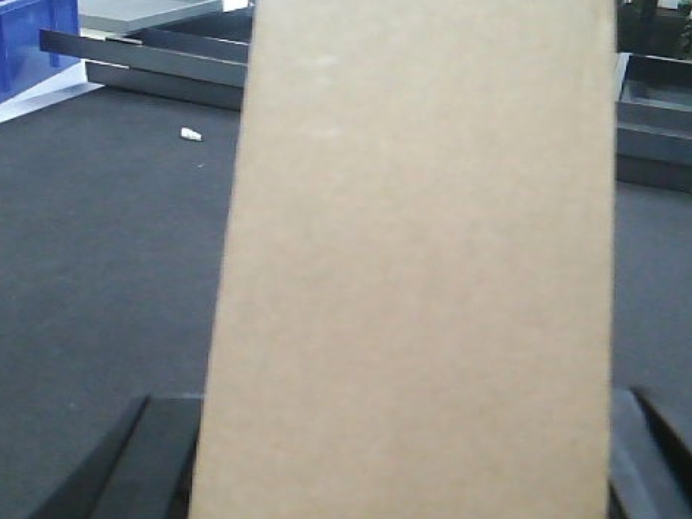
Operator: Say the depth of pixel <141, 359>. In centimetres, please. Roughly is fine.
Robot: 64 cm
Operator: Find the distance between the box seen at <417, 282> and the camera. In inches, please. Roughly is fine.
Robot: 3 in
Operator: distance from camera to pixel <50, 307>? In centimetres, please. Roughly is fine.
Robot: 70 cm
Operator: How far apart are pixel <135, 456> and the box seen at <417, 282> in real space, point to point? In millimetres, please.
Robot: 42 mm
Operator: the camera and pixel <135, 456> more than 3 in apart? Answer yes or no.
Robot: yes
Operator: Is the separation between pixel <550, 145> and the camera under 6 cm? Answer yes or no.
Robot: no
